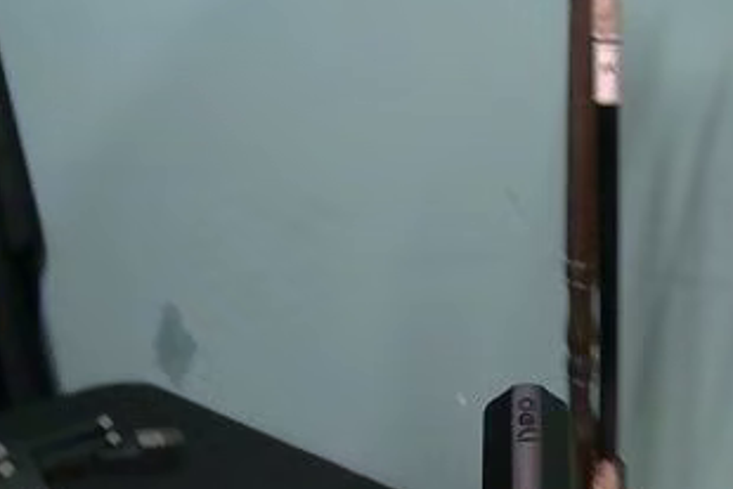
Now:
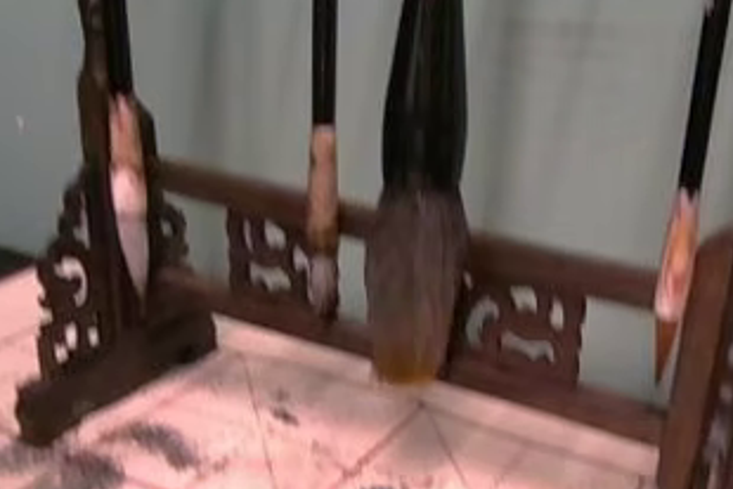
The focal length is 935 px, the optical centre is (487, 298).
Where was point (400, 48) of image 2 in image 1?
out of view
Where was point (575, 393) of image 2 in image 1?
out of view
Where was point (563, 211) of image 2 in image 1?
out of view
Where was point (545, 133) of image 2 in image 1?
out of view
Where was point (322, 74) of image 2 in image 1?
out of view
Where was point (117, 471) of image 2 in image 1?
out of view
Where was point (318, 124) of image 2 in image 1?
out of view
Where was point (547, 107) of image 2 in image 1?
out of view
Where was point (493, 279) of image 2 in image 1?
out of view
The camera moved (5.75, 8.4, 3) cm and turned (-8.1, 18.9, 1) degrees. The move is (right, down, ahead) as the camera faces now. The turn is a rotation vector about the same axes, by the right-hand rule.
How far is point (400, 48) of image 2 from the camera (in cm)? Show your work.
Same point in image 1: out of view, so can't triangulate
Depth ≈ 26.9 cm
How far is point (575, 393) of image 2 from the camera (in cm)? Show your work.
Same point in image 1: out of view, so can't triangulate
Depth ≈ 31.1 cm
